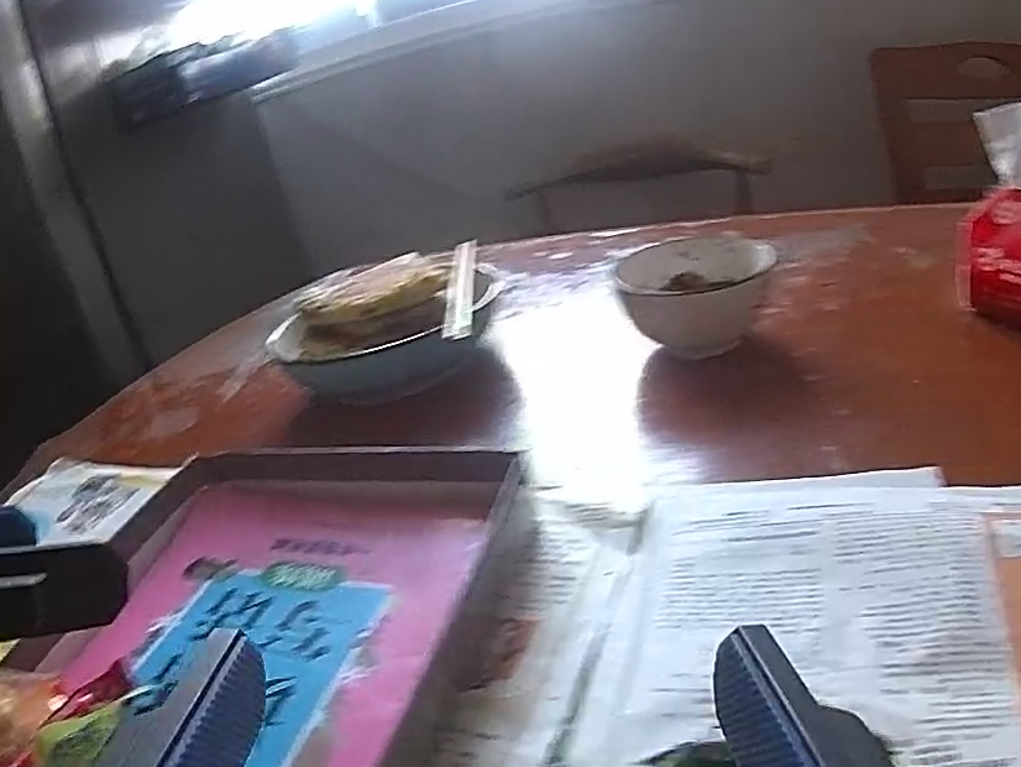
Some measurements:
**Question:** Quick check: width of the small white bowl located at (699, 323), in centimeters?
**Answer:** approx. 9 centimeters

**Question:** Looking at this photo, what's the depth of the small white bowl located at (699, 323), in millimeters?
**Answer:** approx. 471 millimeters

